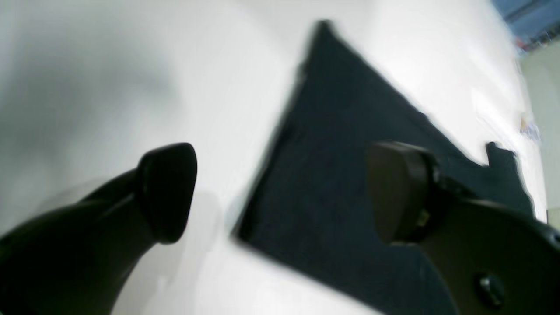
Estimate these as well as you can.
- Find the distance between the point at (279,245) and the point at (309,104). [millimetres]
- 150 millimetres
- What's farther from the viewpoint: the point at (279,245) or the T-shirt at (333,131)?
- The T-shirt at (333,131)
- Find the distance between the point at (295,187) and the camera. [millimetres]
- 226 millimetres
